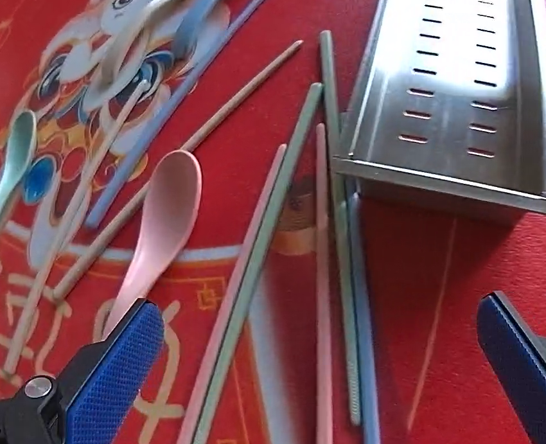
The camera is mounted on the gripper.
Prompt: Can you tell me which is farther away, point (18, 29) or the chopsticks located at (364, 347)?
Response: point (18, 29)

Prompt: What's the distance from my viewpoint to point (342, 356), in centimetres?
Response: about 17.2cm

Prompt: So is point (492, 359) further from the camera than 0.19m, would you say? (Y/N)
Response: N

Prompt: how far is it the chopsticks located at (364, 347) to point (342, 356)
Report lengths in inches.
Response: about 0.4in

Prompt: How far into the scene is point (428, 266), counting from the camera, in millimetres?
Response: about 175mm

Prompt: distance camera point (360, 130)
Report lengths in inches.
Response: about 6.5in

